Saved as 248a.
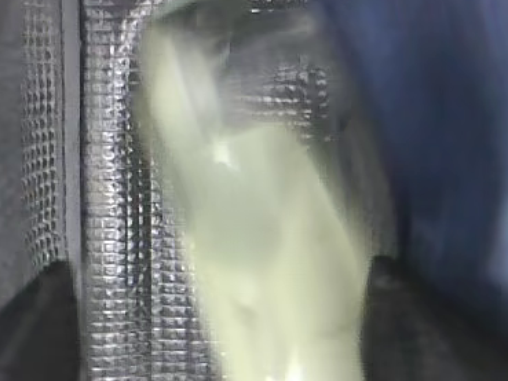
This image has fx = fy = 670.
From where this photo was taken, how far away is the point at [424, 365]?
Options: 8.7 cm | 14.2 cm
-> 8.7 cm
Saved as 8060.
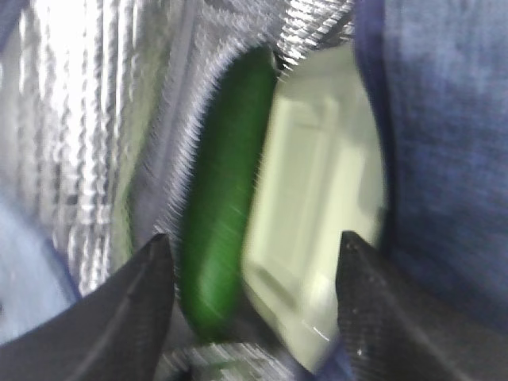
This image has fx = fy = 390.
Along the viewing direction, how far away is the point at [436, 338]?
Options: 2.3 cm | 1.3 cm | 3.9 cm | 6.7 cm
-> 6.7 cm
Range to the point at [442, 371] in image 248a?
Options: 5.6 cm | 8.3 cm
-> 8.3 cm
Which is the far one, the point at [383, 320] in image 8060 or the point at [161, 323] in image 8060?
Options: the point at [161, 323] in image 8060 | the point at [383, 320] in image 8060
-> the point at [161, 323] in image 8060
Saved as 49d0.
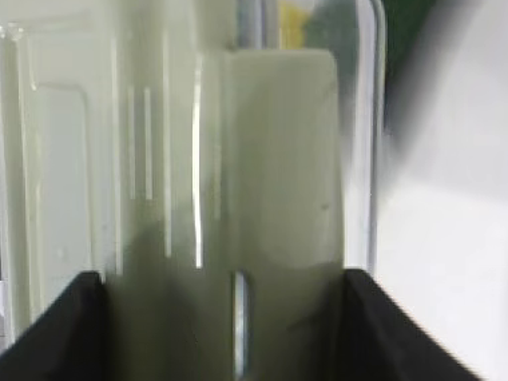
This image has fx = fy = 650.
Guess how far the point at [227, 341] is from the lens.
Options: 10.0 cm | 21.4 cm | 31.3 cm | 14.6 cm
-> 10.0 cm
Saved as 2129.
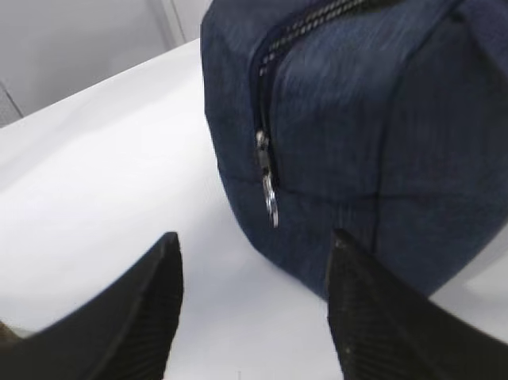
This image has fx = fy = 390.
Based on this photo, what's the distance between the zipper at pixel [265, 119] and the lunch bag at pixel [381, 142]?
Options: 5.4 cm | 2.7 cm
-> 5.4 cm
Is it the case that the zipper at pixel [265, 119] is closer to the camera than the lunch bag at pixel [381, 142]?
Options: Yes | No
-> No
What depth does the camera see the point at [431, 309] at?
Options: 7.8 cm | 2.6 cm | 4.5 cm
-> 7.8 cm
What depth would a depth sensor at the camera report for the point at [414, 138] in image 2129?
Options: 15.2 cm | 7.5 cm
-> 15.2 cm
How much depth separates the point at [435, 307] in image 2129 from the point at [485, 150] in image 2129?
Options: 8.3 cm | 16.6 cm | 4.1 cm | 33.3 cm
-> 8.3 cm
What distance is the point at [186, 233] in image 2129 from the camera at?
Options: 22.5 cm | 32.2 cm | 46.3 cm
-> 32.2 cm
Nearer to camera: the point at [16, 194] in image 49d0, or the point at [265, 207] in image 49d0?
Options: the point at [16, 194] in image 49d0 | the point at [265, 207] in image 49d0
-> the point at [265, 207] in image 49d0
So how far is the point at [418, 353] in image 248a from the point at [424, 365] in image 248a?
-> 0.2 cm
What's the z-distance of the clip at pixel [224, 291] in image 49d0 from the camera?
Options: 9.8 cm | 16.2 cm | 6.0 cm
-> 9.8 cm
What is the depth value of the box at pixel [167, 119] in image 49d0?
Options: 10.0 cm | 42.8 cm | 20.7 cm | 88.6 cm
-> 10.0 cm
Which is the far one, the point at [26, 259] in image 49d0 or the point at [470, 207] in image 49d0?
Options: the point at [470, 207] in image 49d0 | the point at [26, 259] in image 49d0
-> the point at [470, 207] in image 49d0
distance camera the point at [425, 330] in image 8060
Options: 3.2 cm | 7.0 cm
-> 7.0 cm
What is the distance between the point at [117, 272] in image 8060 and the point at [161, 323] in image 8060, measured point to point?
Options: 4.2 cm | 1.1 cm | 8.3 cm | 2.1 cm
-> 2.1 cm
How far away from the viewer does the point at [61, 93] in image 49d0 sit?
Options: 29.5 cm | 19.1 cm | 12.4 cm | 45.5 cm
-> 12.4 cm
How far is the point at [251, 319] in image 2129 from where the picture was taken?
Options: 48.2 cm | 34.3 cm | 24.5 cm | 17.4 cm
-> 24.5 cm
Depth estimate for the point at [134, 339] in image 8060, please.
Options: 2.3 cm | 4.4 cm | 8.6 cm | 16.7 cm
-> 8.6 cm
